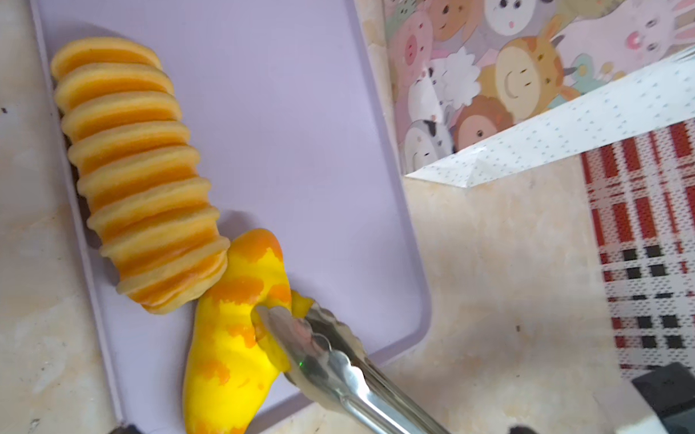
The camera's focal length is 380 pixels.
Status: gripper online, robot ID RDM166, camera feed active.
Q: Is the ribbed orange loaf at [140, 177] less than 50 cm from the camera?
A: yep
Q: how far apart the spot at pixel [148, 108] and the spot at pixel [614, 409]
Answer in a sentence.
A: Measured in 3D, the distance from the spot at pixel [148, 108] to the spot at pixel [614, 409] is 28.7 cm.
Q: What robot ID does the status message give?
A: The robot ID is RDM166.
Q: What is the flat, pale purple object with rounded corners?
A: It is a tray.
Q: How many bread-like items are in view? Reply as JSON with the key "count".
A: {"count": 2}
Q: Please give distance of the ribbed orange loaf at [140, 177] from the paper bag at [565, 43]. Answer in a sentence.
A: Measured in 3D, the distance from the ribbed orange loaf at [140, 177] to the paper bag at [565, 43] is 29.5 cm.
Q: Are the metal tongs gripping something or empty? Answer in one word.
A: Gripping
